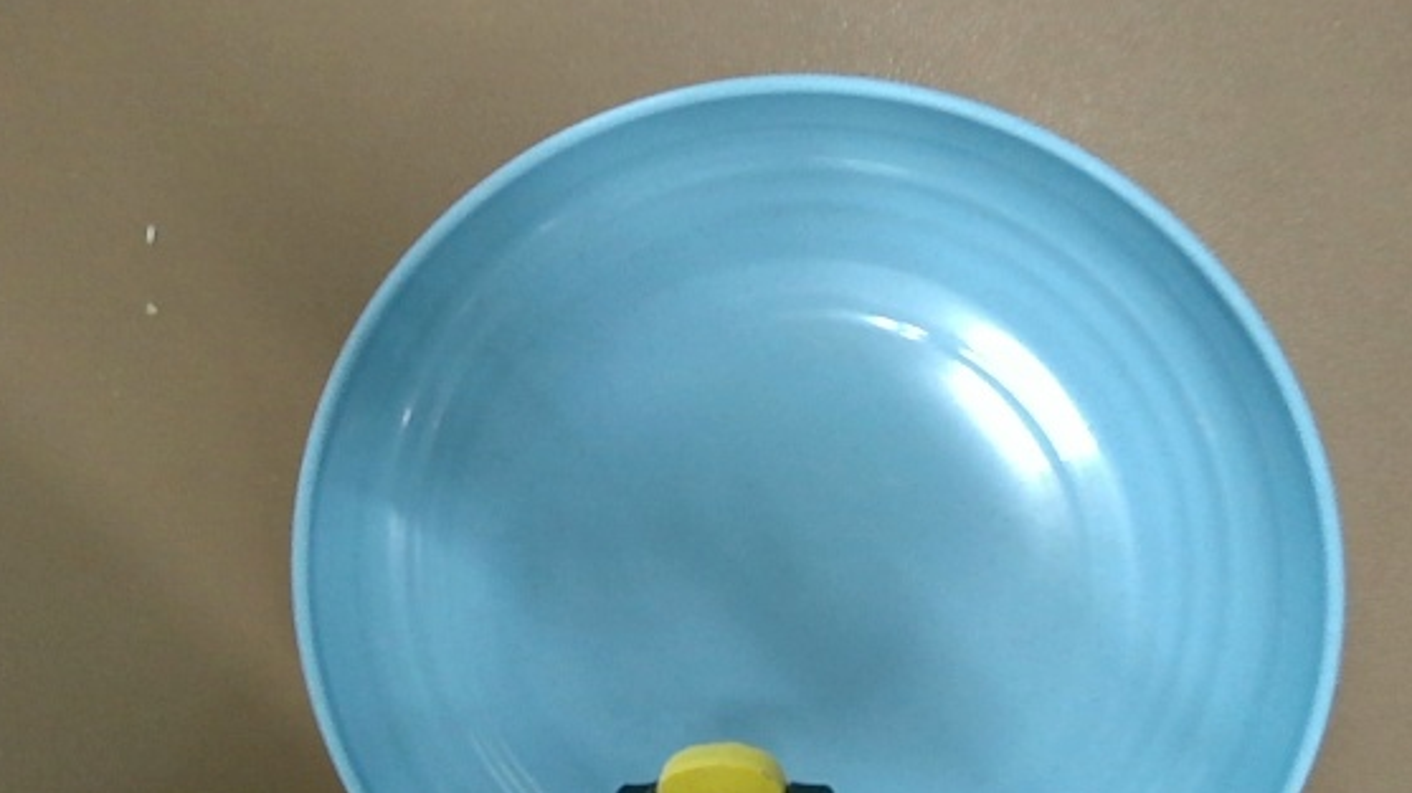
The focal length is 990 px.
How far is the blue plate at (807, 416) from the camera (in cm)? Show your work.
Real size ~ 19.2 cm
Opposite edges: (302, 482), (1340, 548)
Size in the image = sqrt((1340 - 302)**2 + (548 - 482)**2) = 1040 px
Depth = focal length * real size / size in the image = 990 * 19.2 / 1040 = 18.3 cm
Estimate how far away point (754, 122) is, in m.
0.172
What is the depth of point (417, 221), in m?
0.202
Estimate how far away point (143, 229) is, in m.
0.207
